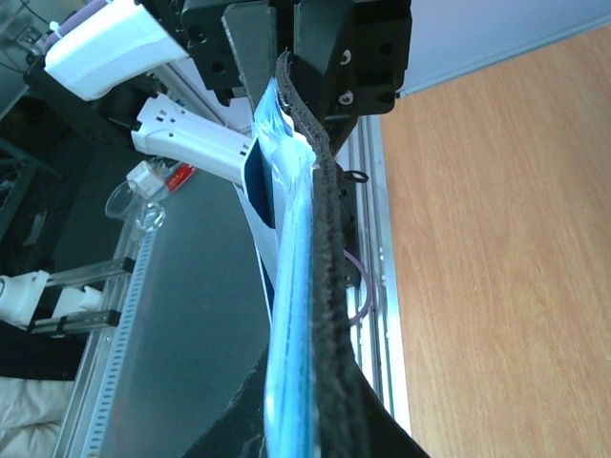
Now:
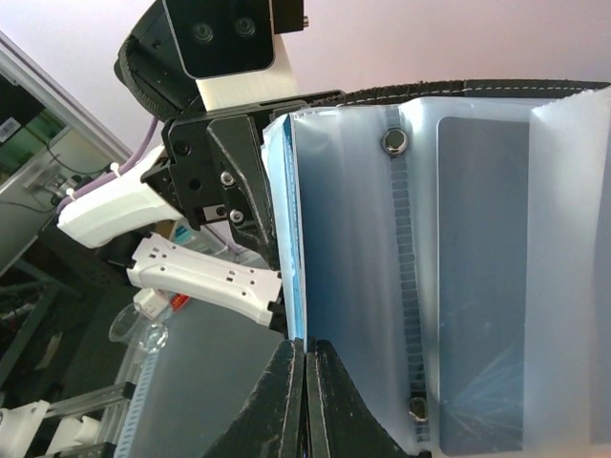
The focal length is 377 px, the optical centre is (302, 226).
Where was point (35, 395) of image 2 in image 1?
[27, 268]
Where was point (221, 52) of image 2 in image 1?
out of view
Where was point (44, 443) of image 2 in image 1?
[48, 308]
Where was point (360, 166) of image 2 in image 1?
out of view
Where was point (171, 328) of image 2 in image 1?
[167, 209]
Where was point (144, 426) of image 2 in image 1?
[147, 298]
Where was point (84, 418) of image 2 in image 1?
[86, 288]
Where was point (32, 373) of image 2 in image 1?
[21, 249]
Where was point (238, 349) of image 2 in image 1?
[239, 231]
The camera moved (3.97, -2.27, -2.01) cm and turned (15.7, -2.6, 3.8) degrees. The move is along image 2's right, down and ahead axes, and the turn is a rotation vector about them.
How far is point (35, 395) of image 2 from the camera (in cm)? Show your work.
Match in image 1: (27, 268)
Lens distortion: small
Corrected for the turn = (27, 268) rotated by (-15.7, 2.6, -3.8) degrees = (39, 395)
Parallax in x = 39 − 35 = 4 px, too small to triangulate
Estimated depth ≈ 272.9 cm
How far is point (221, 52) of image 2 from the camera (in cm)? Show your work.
Match in image 1: out of view, so can't triangulate
Estimated depth ≈ 16.5 cm
